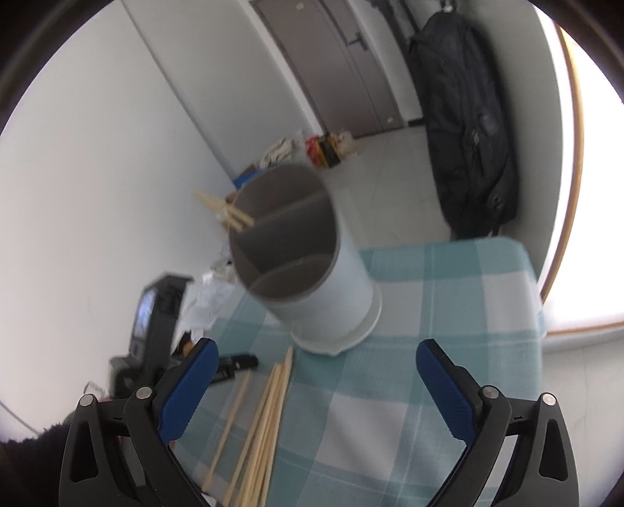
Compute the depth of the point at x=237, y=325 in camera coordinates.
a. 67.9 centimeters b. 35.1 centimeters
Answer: b. 35.1 centimeters
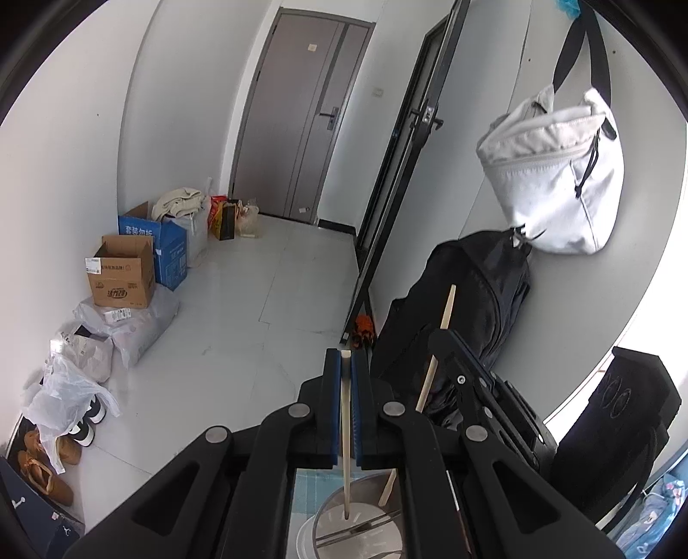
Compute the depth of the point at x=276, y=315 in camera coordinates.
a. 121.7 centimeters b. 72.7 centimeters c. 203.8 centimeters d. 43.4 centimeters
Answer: a. 121.7 centimeters
